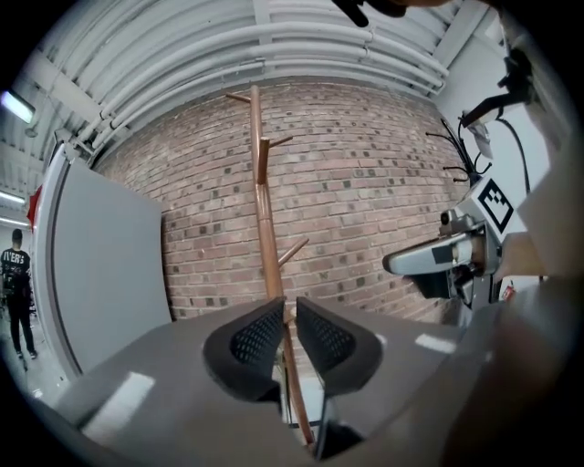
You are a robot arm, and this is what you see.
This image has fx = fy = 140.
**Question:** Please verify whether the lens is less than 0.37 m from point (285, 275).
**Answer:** nope

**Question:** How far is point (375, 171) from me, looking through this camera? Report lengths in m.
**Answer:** approximately 0.637 m

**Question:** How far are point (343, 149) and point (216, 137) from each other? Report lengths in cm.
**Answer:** approximately 74.6 cm

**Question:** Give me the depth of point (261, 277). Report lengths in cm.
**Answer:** approximately 57.9 cm

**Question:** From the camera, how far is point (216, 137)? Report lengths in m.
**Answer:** approximately 0.674 m

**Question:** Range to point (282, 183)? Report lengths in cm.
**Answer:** approximately 62.7 cm

